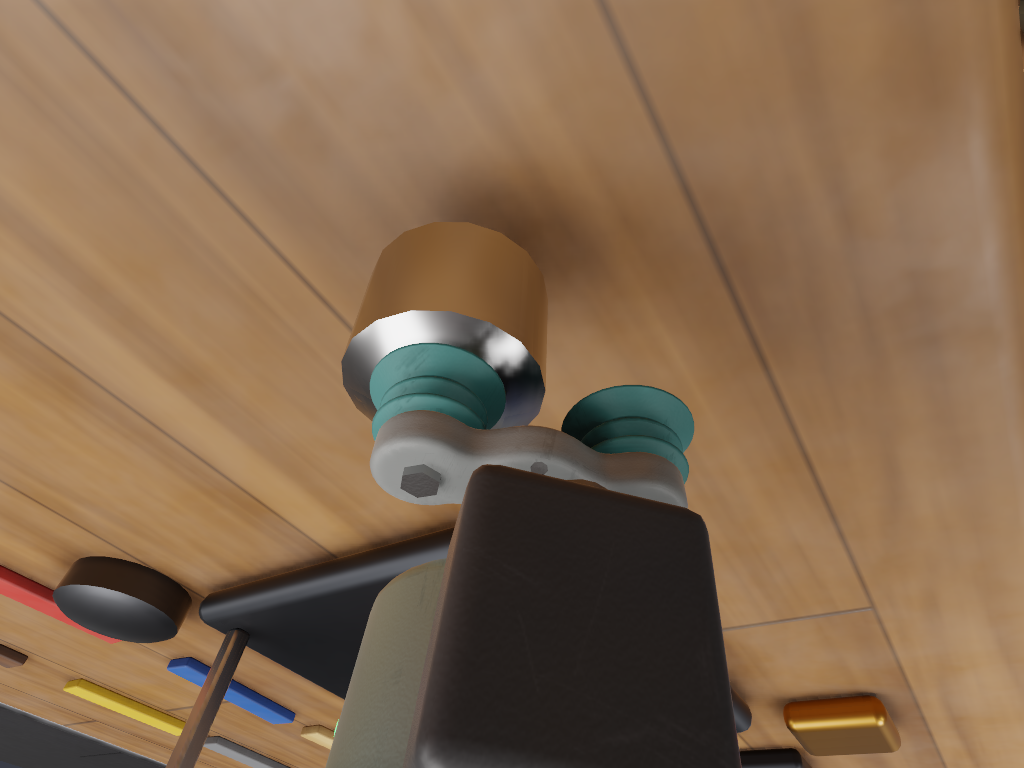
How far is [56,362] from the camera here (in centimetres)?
26.7

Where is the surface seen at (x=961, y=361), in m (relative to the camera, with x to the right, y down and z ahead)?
(0.158, -0.008, 0.214)

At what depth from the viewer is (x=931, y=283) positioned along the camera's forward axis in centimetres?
19.4

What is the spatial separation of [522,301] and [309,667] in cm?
38.1

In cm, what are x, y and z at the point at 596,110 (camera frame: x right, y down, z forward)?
(2.4, -7.6, 16.9)

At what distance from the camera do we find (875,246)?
0.616 feet

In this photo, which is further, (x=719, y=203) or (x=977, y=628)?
(x=977, y=628)

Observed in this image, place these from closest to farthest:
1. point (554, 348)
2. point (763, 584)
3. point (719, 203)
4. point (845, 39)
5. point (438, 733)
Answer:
1. point (438, 733)
2. point (845, 39)
3. point (719, 203)
4. point (554, 348)
5. point (763, 584)

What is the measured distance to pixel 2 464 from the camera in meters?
0.329

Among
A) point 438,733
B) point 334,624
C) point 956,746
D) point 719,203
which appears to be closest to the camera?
point 438,733

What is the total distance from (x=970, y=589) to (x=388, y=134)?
35.0cm

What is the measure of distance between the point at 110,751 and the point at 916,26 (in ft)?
19.510

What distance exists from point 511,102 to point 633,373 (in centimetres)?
10.9

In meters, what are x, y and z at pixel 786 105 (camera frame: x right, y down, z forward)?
(0.074, -0.075, 0.163)

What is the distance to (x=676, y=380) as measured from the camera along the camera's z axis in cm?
23.4

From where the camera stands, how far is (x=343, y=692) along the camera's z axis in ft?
1.491

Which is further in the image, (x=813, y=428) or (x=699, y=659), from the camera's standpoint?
(x=813, y=428)

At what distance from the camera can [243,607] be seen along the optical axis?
37.4 cm

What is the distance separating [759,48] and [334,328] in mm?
167

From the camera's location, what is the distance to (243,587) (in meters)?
0.382

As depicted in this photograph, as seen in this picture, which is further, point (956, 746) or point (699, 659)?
point (956, 746)

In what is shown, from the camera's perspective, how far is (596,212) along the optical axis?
0.190 meters

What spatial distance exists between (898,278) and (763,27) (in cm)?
9.3
